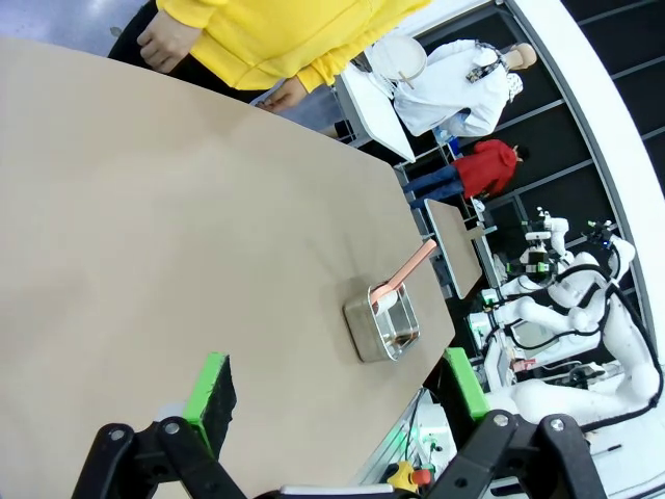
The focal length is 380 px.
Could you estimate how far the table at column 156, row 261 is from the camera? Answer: 13.3 inches.
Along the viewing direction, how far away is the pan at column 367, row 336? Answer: 22.7 inches.
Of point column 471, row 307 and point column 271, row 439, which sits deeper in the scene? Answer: Point column 471, row 307.
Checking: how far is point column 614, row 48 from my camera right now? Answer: 107.9 inches.
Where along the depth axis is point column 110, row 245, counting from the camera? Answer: 11.7 inches.
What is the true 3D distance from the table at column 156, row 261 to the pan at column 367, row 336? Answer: 13.8 inches.
